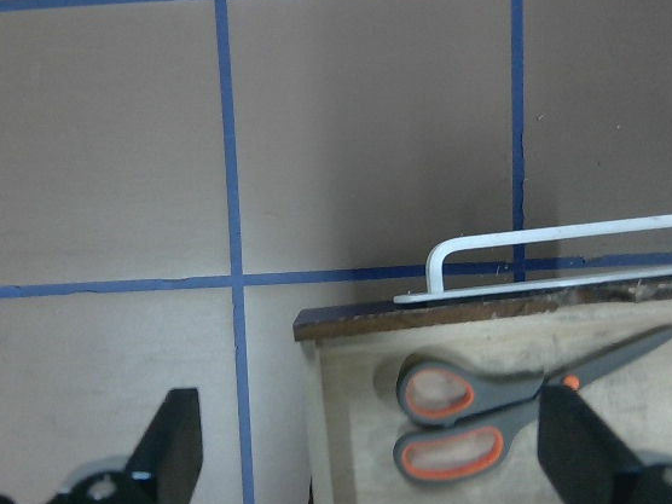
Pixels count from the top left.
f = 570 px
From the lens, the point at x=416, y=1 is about 46.3 cm away.
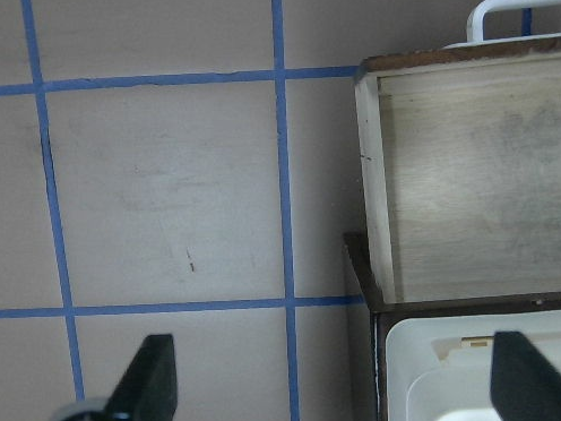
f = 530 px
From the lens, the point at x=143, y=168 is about 54.1 cm away.
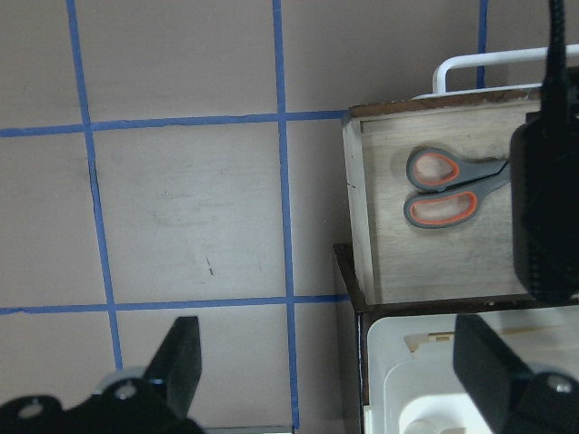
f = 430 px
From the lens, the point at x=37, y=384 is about 59.4 cm away.
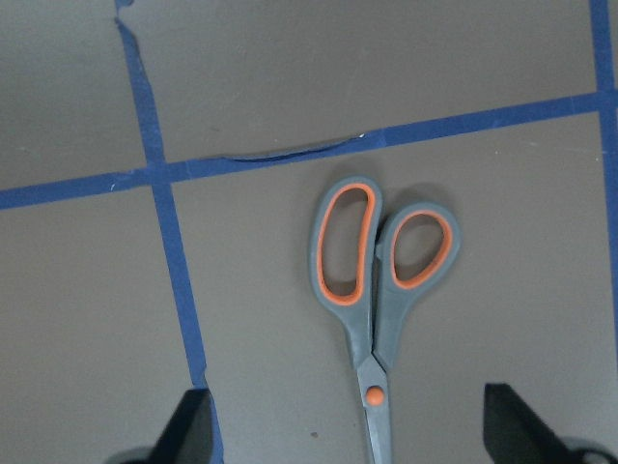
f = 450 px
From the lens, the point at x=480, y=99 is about 23.3 cm away.
